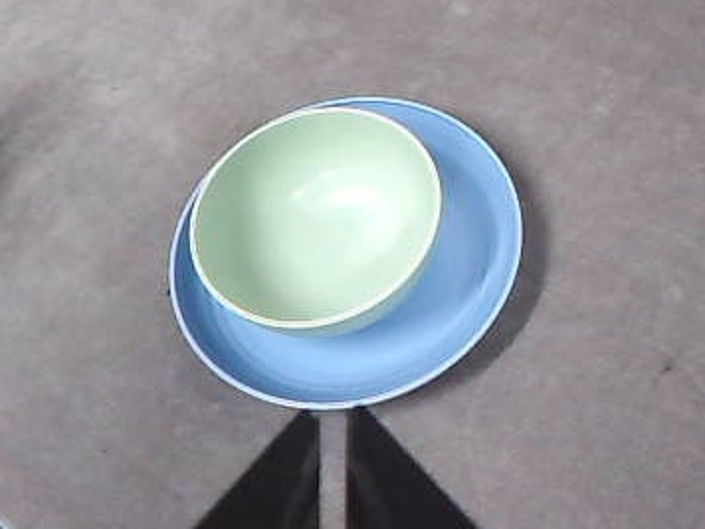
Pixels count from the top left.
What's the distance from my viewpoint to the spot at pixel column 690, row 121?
approx. 51.2 centimeters

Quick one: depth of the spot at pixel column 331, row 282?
approx. 49.7 centimeters

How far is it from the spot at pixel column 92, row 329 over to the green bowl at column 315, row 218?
approx. 14.9 centimeters

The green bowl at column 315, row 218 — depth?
approx. 51.7 centimeters

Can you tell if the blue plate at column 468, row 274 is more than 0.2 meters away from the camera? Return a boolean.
true

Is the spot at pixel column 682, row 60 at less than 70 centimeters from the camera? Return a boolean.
true

